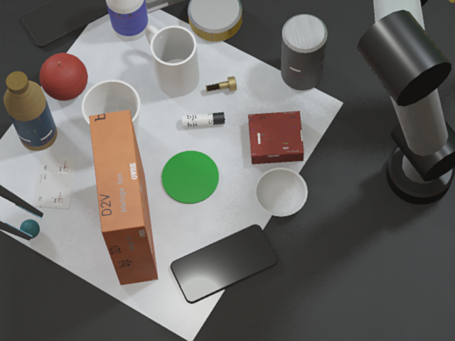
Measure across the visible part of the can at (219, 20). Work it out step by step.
Actual span ≈ 8.1 cm
Opposite edges: (189, 20), (241, 20)
Apparent span = 241 − 189 = 52 px
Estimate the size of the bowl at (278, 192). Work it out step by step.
Actual span ≈ 7.7 cm
Opposite edges: (254, 192), (307, 192)
Apparent span = 307 − 254 = 53 px
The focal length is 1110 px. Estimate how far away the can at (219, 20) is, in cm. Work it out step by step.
Depth = focal length × actual span ÷ apparent span = 1110 × 8.1 ÷ 52 = 172.9 cm
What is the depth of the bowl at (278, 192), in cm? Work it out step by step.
Depth = focal length × actual span ÷ apparent span = 1110 × 7.7 ÷ 53 = 161.3 cm
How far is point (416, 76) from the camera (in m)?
1.197
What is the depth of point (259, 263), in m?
1.584
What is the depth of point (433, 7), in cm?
176.6
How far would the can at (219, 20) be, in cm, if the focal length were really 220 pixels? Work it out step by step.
Depth = focal length × actual span ÷ apparent span = 220 × 8.1 ÷ 52 = 34.3 cm
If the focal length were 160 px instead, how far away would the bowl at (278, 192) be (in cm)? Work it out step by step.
Depth = focal length × actual span ÷ apparent span = 160 × 7.7 ÷ 53 = 23.2 cm
